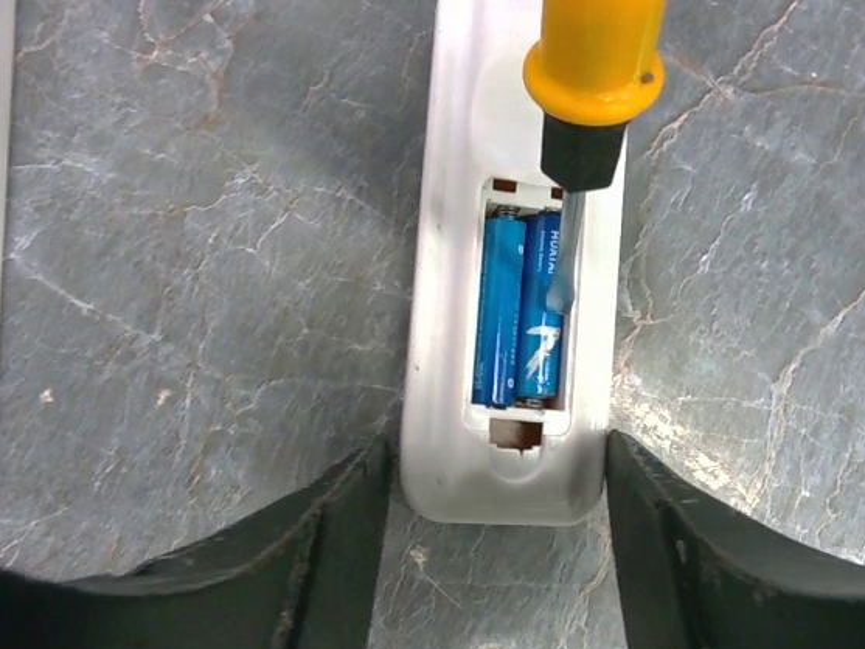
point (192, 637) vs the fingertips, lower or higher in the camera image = lower
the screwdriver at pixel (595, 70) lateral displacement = right 0.5 in
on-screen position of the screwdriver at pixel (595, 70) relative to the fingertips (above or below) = above
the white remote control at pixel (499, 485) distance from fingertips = 0.6 in
